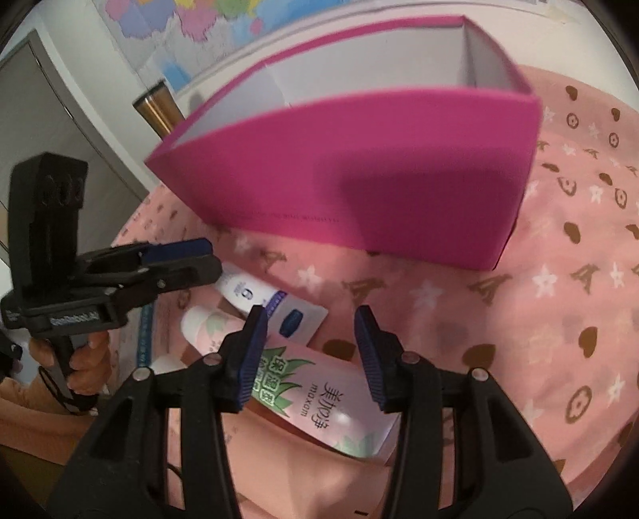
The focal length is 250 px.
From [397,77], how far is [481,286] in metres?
0.263

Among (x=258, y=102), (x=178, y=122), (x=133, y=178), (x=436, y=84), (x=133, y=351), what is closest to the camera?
(x=133, y=351)

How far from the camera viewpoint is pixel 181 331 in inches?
7.03

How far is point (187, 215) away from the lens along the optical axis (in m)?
0.295

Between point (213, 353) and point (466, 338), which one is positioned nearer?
point (213, 353)

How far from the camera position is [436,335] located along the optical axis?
4.42 inches

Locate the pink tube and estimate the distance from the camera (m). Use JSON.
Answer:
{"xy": [320, 403], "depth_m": 0.097}

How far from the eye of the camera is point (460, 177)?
7.8cm

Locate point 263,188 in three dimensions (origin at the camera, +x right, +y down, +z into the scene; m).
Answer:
(-0.029, -0.039, 0.145)

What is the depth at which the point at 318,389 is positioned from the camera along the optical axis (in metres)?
0.101

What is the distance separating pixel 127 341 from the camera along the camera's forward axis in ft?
0.612

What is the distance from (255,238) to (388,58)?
0.259 metres

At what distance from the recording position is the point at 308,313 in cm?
14.3

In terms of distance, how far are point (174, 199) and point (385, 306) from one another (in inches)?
14.23

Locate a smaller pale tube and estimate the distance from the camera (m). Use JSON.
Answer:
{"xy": [204, 327], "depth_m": 0.134}

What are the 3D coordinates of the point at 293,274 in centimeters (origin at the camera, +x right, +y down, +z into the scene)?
(-1.3, 1.6, 17.6)

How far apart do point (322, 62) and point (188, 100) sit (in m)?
0.417

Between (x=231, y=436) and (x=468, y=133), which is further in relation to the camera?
(x=231, y=436)

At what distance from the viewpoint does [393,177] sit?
0.095 metres
